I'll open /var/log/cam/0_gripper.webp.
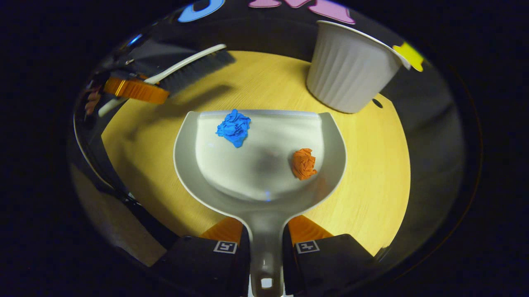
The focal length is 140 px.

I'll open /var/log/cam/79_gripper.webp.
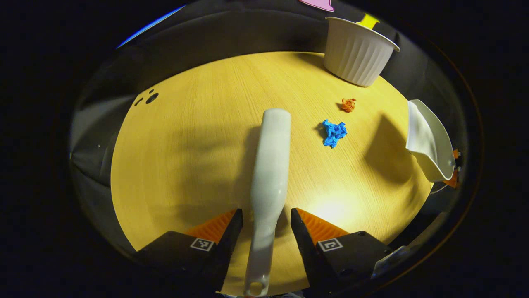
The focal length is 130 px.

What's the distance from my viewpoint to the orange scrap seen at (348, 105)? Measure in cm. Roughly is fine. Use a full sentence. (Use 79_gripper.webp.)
The orange scrap seen at (348, 105) sits 21 centimetres from the camera.
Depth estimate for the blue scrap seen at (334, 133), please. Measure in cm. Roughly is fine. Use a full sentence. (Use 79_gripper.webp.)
The blue scrap seen at (334, 133) has a depth from the camera of 18 centimetres.
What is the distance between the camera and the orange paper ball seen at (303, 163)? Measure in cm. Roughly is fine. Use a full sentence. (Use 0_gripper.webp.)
The estimated depth of the orange paper ball seen at (303, 163) from the camera is 15 centimetres.
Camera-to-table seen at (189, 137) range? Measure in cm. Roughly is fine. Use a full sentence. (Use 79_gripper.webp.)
The depth of the table seen at (189, 137) is 20 centimetres.
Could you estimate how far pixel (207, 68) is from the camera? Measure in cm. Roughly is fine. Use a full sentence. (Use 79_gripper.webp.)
By my estimate, pixel (207, 68) is 29 centimetres from the camera.
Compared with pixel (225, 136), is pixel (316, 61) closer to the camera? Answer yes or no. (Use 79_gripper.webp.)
No.
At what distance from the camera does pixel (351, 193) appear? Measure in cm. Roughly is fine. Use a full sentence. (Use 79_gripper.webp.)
The depth at pixel (351, 193) is 16 centimetres.
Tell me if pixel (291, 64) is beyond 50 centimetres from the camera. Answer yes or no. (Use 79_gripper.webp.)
No.
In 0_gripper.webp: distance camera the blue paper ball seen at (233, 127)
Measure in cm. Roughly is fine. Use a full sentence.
Along the camera's viewing axis, the blue paper ball seen at (233, 127) is 16 centimetres out.
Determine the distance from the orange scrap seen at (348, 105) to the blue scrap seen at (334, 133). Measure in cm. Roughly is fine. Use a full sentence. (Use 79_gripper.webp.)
Between the orange scrap seen at (348, 105) and the blue scrap seen at (334, 133), the distance is 10 centimetres.
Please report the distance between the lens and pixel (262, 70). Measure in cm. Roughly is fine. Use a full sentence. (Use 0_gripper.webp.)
Along the camera's viewing axis, pixel (262, 70) is 33 centimetres out.
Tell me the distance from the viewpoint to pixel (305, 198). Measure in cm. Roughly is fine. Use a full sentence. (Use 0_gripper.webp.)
The range from the camera to pixel (305, 198) is 13 centimetres.
